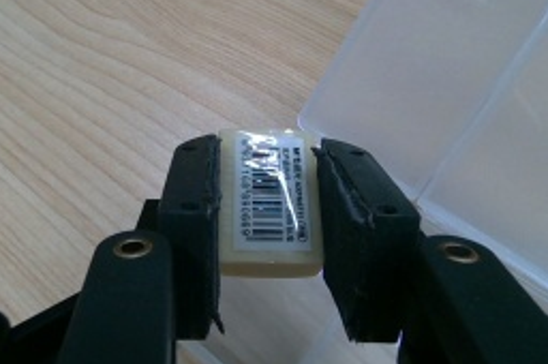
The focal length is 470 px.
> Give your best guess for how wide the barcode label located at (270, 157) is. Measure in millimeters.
14 millimeters
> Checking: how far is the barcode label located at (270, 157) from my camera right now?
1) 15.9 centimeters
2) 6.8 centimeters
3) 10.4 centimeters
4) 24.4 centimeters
3)
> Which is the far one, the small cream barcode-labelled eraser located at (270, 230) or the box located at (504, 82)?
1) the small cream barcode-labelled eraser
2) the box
2)
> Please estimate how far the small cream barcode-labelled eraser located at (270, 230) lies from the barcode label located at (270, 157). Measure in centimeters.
1.8 centimeters
